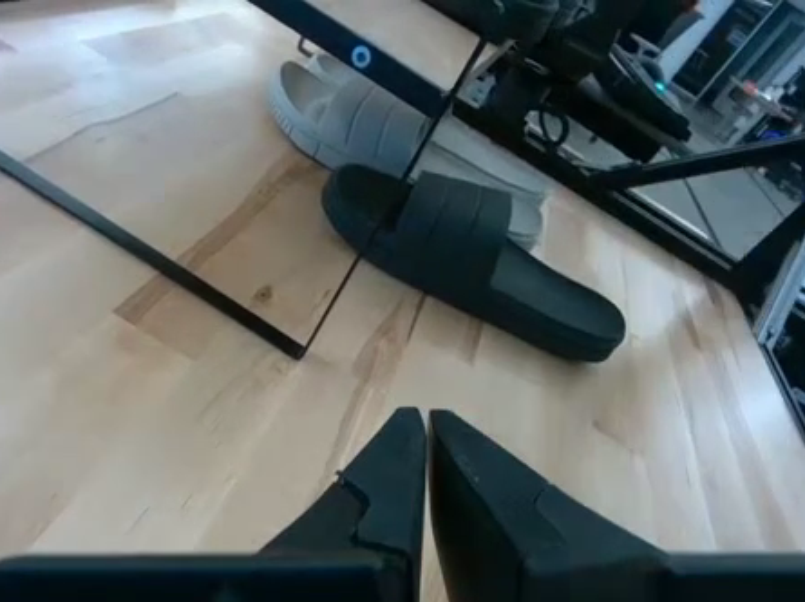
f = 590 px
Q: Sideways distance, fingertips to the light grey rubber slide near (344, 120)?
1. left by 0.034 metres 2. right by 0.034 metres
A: 1
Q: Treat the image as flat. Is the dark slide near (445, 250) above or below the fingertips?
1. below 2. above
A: 2
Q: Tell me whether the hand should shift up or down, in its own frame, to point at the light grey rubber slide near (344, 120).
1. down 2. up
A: 2
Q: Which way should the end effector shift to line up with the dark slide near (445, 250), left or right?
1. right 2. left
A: 1
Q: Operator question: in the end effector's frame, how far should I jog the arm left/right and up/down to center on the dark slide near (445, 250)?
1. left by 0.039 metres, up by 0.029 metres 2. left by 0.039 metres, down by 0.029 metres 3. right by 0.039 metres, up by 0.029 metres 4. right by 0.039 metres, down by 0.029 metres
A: 4
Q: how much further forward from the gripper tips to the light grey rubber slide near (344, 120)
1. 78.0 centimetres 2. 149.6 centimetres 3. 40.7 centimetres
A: 3
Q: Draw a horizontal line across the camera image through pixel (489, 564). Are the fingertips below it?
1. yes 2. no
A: 2
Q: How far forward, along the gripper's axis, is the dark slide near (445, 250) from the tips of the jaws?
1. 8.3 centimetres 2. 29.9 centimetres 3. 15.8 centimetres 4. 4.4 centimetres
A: 2
